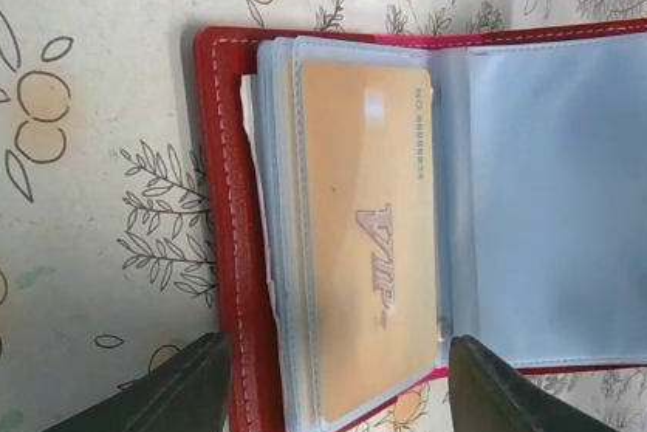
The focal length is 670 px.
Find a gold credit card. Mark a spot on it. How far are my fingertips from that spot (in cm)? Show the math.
Where the fingertips would meet: pixel (338, 348), depth ≈ 14.9 cm
Gold credit card: pixel (366, 101), depth ≈ 16.3 cm
Ahead = object depth - fingertip depth = 16.3 - 14.9 = 1.4 cm
Right of the fingertips ≈ 0.6 cm
Down from the fingertips ≈ -5.9 cm
Total distance = √(ahead² + right² + down²) = √(1.4² + 0.6² + (-5.9)²) = 6.1 cm
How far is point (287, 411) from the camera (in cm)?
15.9
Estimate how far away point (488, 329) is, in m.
0.195
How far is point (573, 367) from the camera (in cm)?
19.5
